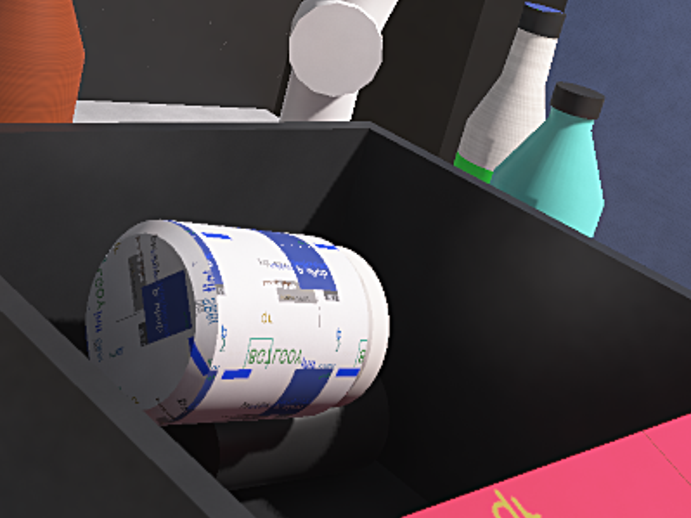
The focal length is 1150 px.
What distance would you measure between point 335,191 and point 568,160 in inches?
5.83

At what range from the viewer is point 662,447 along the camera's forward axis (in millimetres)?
365

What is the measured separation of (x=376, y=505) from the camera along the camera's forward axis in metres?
0.597

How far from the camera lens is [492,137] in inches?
32.05

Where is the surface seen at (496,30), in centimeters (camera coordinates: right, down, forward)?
(24.4, -37.0, 185.5)

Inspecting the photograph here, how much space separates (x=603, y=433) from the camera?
53.3 centimetres

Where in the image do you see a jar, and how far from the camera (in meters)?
[234,323], 0.445 meters

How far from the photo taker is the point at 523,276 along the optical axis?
21.87 inches

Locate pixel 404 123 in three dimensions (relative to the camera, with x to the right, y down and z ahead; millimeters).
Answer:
(101, -231, 1966)

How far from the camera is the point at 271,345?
1.510ft

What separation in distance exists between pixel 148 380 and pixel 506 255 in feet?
0.640

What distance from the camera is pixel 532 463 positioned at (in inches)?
22.14

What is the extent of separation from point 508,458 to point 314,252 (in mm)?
154

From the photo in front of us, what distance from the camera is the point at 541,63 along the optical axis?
2.646 feet
